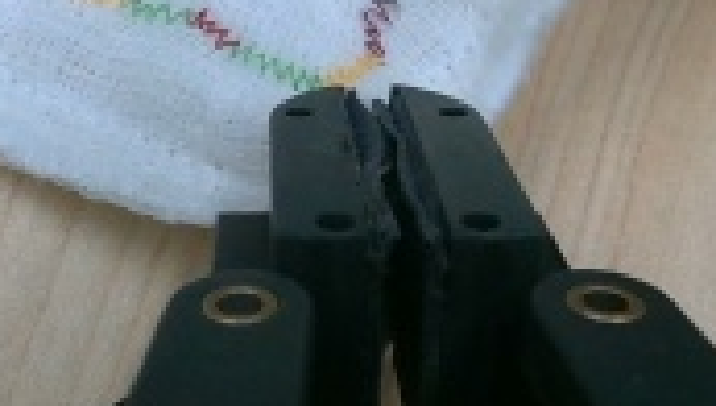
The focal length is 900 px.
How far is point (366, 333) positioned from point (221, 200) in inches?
1.65

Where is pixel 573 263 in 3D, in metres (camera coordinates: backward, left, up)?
(-0.120, -0.028, -0.008)

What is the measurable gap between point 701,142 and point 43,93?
0.303ft

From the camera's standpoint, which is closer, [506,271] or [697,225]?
[506,271]

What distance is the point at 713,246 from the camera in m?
0.123

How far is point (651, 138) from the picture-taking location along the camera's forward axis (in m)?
0.129

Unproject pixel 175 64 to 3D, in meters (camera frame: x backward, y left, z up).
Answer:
(-0.114, 0.024, 0.018)

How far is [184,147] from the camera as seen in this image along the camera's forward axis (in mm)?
111

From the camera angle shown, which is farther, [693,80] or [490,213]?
[693,80]

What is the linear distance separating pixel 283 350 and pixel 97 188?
6.5 centimetres

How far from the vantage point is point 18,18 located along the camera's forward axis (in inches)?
4.88

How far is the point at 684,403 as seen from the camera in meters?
0.056

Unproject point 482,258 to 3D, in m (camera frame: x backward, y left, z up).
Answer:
(-0.071, -0.009, -0.004)

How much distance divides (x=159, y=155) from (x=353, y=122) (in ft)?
0.111

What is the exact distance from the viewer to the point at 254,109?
0.111 metres

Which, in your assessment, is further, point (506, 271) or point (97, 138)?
point (97, 138)

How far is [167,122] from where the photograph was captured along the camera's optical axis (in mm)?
112

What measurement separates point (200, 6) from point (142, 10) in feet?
0.033

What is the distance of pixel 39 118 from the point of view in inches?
4.73

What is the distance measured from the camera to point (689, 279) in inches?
4.74
